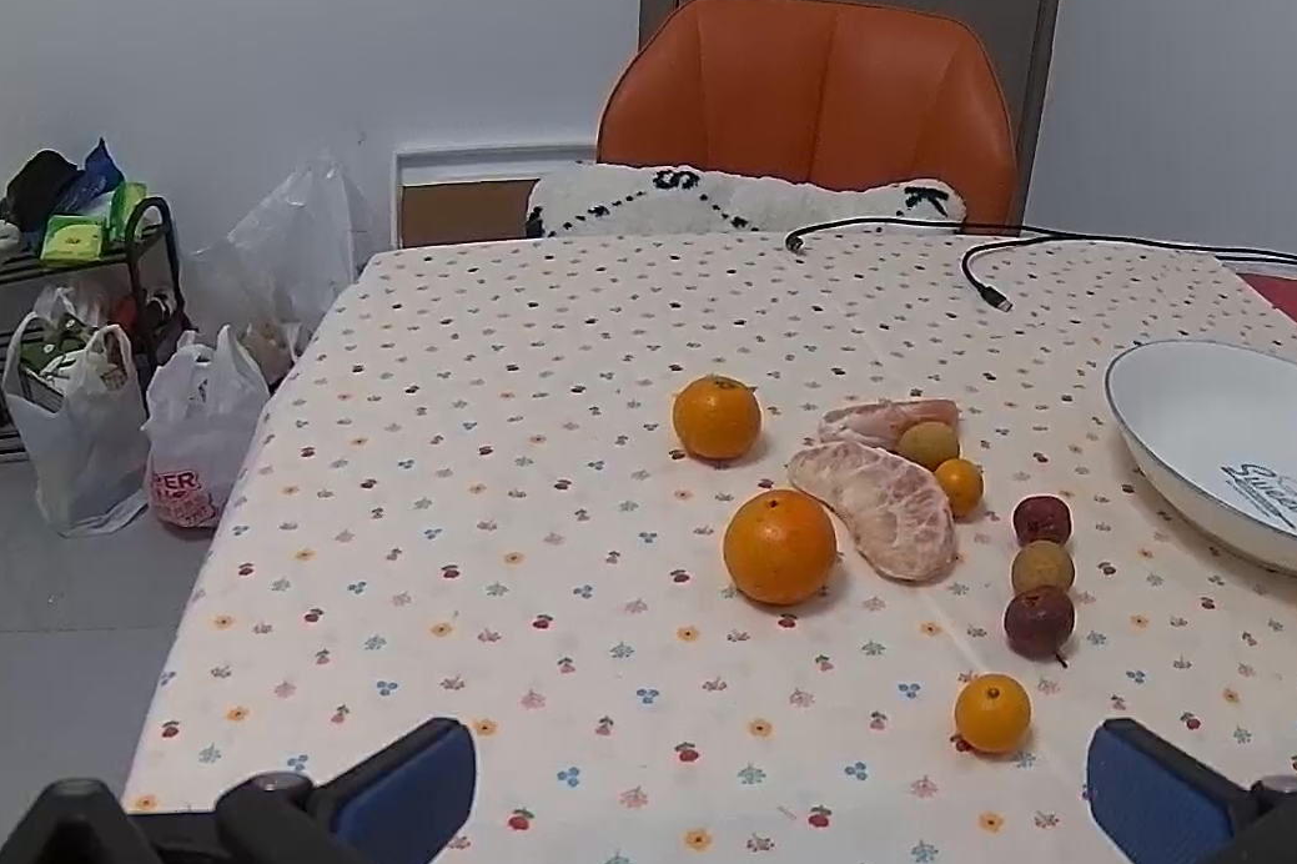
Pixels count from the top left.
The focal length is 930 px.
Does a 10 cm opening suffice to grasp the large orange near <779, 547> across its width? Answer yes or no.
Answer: Yes
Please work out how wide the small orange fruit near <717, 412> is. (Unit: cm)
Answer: Best guess: 3.9 cm.
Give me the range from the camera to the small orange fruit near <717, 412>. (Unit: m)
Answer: Close to 0.404 m.
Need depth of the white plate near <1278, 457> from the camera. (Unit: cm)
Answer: About 46.1 cm.
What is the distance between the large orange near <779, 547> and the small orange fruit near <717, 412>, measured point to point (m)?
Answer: ~0.099 m
